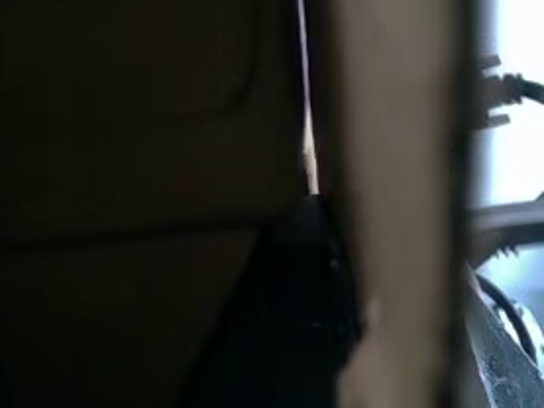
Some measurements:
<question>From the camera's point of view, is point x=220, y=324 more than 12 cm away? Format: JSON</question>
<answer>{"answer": false}</answer>
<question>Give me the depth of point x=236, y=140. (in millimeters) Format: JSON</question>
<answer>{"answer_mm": 113}</answer>
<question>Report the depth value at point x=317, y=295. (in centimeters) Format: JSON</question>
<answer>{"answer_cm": 7.6}</answer>
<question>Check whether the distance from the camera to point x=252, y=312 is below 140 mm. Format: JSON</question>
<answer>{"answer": true}</answer>
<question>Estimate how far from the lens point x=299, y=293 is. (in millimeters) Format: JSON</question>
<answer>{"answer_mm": 76}</answer>
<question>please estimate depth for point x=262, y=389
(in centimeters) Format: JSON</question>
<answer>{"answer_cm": 6.8}</answer>
